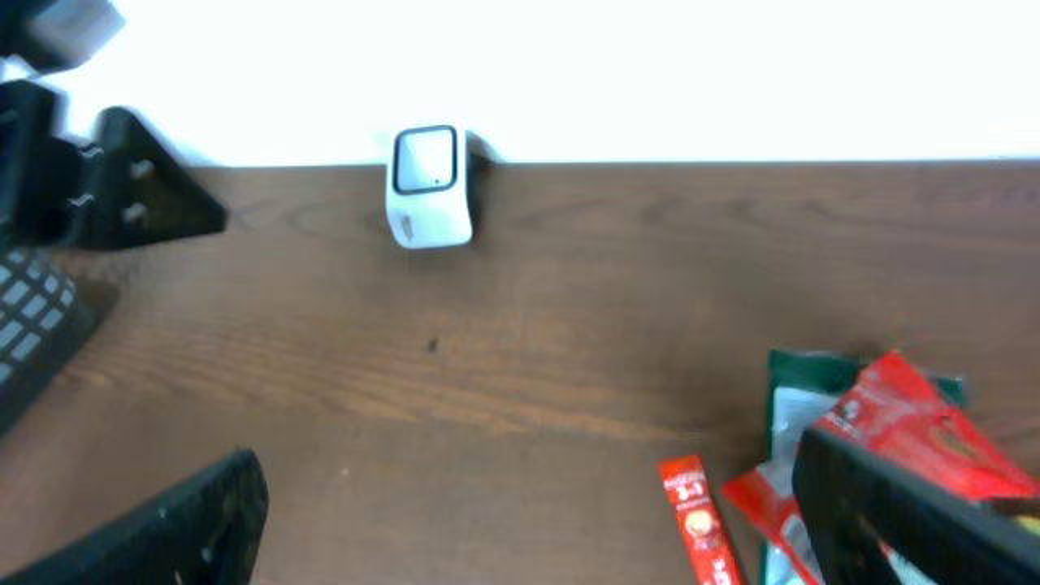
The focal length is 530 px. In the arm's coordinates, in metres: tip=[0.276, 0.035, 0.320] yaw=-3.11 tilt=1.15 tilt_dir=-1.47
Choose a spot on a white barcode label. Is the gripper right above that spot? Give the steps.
White barcode label: at (806, 553)
Where the gripper would land: below the picture
Error right in the picture ≈ 0.048 m
Error up in the picture ≈ -0.012 m, ignoring height (the point only appears above the landing spot because of the viewpoint)
Picture right, in the arm's axes = (cos(yaw), sin(yaw)) = (cos(-3.11), sin(-3.11)) = (-1.000, -0.032)
Picture up, in the arm's axes = (-sin(yaw), cos(yaw)) = (0.032, -1.000)
Move = error right × picture right + error up × picture up = 0.048 × (-1.000, -0.032) + (-0.012) × (0.032, -1.000) = (-0.048, 0.010) m
Target = tip + move = (0.276, 0.035) + (-0.048, 0.010) = (0.228, 0.045) m
Distance to move = √((-0.048)² + 0.010²) = 0.049 m
Lined up (within 0.02 m)? 0.049 ≥ 0.02, so no
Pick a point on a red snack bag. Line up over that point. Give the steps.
Red snack bag: at (699, 537)
Where the gripper would land: below the picture
Error right in the picture ≈ 0.084 m
Error up in the picture ≈ 0.076 m
Picture right, in the arm's axes = (cos(yaw), sin(yaw)) = (cos(-3.11), sin(-3.11)) = (-1.000, -0.032)
Picture up, in the arm's axes = (-sin(yaw), cos(yaw)) = (0.032, -1.000)
Move = error right × picture right + error up × picture up = 0.084 × (-1.000, -0.032) + 0.076 × (0.032, -1.000) = (-0.082, -0.079) m
Target = tip + move = (0.276, 0.035) + (-0.082, -0.079) = (0.194, -0.044) m
Distance to move = √((-0.082)² + (-0.079)²) = 0.114 m
Already lined up (within 0.02 m)? 0.114 ≥ 0.02, so no
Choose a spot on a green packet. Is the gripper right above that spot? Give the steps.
Green packet: at (810, 374)
Where the gripper would land: below the picture
Error right in the picture ≈ 0.199 m
Error up in the picture ≈ 0.200 m
Picture right, in the arm's axes = (cos(yaw), sin(yaw)) = (cos(-3.11), sin(-3.11)) = (-1.000, -0.032)
Picture up, in the arm's axes = (-sin(yaw), cos(yaw)) = (0.032, -1.000)
Move = error right × picture right + error up × picture up = 0.199 × (-1.000, -0.032) + 0.200 × (0.032, -1.000) = (-0.193, -0.206) m
Target = tip + move = (0.276, 0.035) + (-0.193, -0.206) = (0.083, -0.171) m
Distance to move = √((-0.193)² + (-0.206)²) = 0.282 m
Lined up (within 0.02 m)? 0.282 ≥ 0.02, so no
